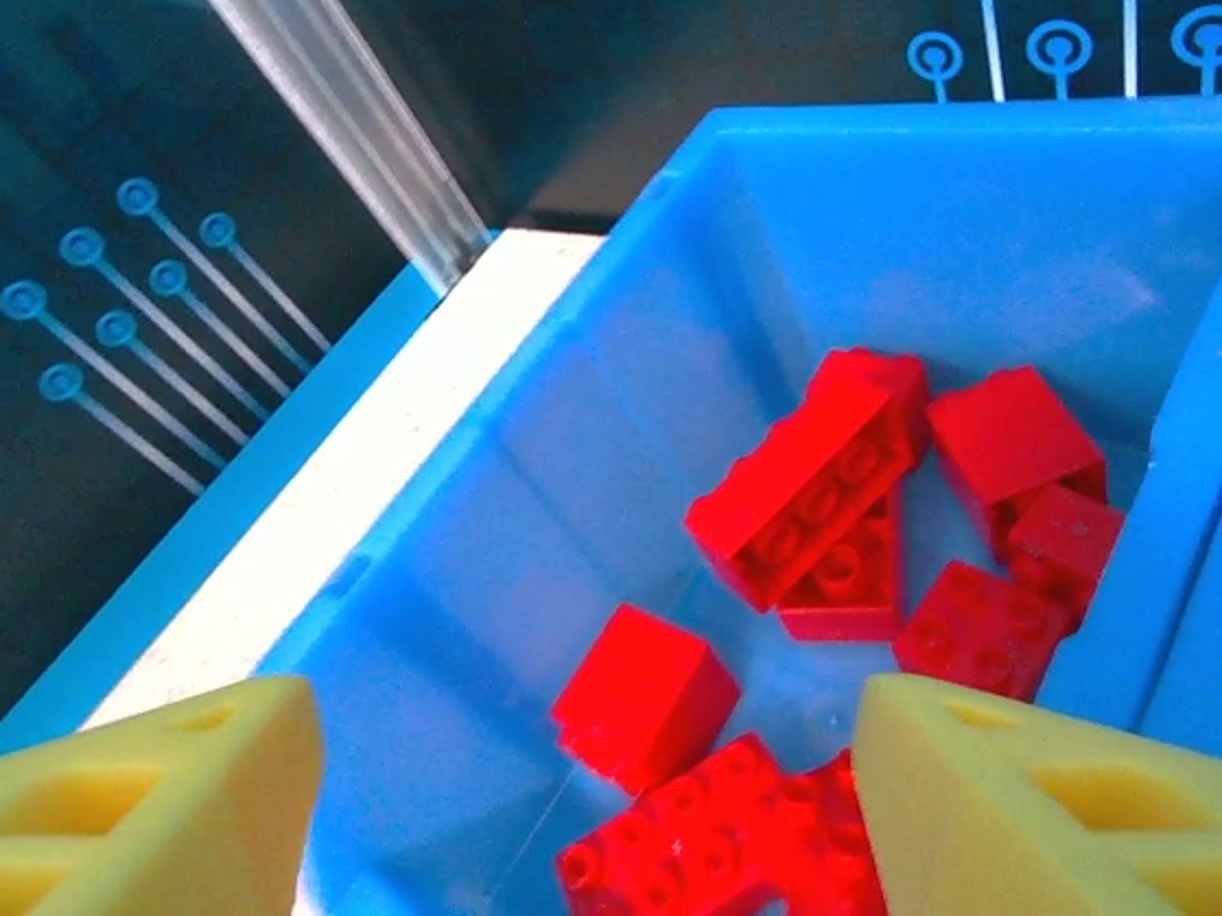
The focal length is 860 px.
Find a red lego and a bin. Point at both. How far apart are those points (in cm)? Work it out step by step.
Red lego: pixel (645, 707), depth ≈ 22.8 cm
Bin: pixel (1078, 239), depth ≈ 19.6 cm
Offset in the image plane ≈ 15.4 cm
Depth offset = 22.8 − 19.6 = 3.2 cm
Distance = √(offset in the image plane² + depth offset²) = √(15.4² + 3.2²) = 15.7 cm
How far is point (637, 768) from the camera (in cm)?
22.1
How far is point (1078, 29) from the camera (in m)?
0.24
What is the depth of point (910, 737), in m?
0.08
